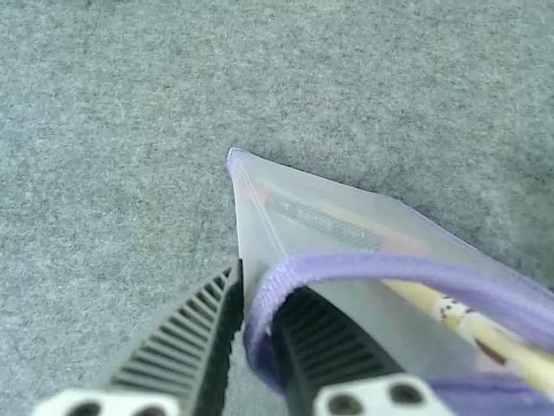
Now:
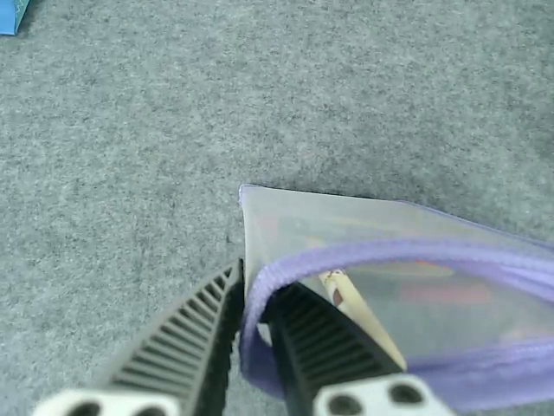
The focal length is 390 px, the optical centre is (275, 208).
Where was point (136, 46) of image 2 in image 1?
[225, 24]
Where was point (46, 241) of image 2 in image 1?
[114, 197]
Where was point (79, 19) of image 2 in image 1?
out of view
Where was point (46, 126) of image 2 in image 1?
[129, 89]
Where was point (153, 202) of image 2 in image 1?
[219, 178]
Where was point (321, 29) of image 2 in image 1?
[409, 34]
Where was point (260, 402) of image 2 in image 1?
hidden
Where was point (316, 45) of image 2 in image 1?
[401, 50]
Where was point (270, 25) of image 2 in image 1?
[358, 23]
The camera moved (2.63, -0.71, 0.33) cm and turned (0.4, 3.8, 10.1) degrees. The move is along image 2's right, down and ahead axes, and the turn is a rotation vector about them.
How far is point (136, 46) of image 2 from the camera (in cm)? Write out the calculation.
Same point in image 1: (225, 24)
Lens distortion: small
Without the rotation = (225, 24) rotated by (-0.4, -3.8, -10.1) degrees = (167, 39)
Disparity in x = 167 - 136 = 31 px
Pixels from centre = 167 - 275 = -108 px
Depth = (focal length * move right - pixels from centre * move ahead) / disparity = (390 * 2.63 - (-108) * 0.33) / 31 = (1025.7 - (-35.64)) / 31 = 1061.34 / 31 = 34.2 cm
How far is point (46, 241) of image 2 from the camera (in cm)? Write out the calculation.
Same point in image 1: (114, 197)
Lens distortion: small
Without the rotation = (114, 197) rotated by (-0.4, -3.8, -10.1) degrees = (84, 231)
Disparity in x = 84 - 46 = 38 px
Pixels from centre = 84 - 275 = -191 px
Depth = (focal length * move right - pixels from centre * move ahead) / disparity = (390 * 2.63 - (-191) * 0.33) / 38 = (1025.7 - (-63.03)) / 38 = 1088.73 / 38 = 28.7 cm
